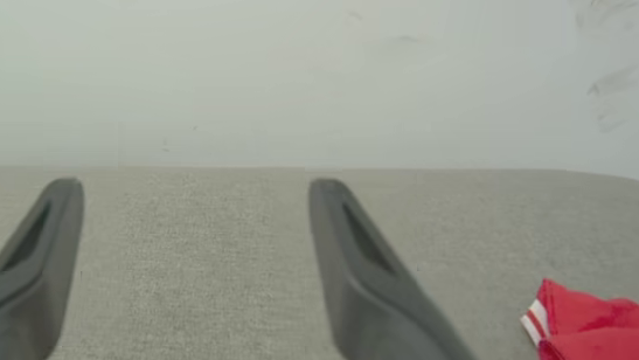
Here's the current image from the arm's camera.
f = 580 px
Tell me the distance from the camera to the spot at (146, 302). Approximately 33.3 cm.
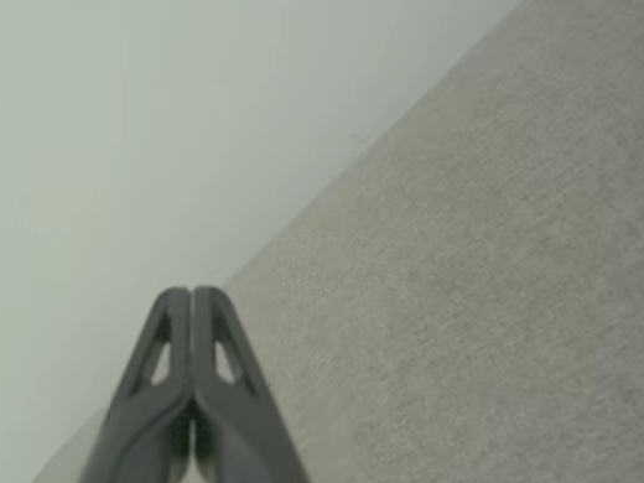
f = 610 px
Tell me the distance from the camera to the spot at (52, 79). Approximately 58.4 cm.
